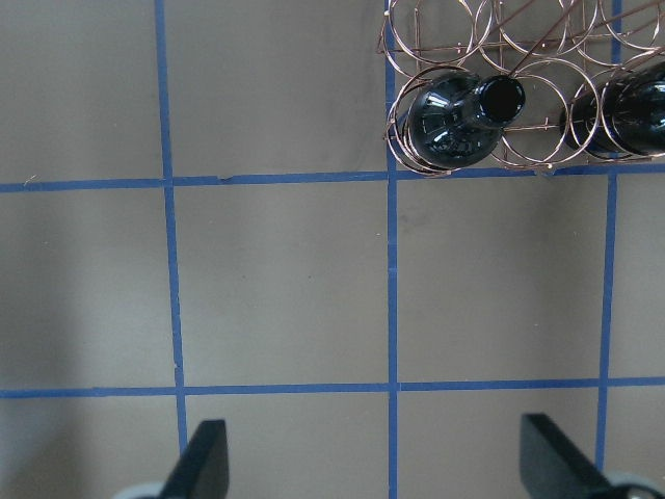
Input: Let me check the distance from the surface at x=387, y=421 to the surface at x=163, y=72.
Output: 18 inches
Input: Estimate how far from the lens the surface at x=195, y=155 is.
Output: 21 inches
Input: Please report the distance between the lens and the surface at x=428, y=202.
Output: 21 inches
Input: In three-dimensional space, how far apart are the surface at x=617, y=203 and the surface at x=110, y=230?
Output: 22 inches
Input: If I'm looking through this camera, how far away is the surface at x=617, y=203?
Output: 21 inches
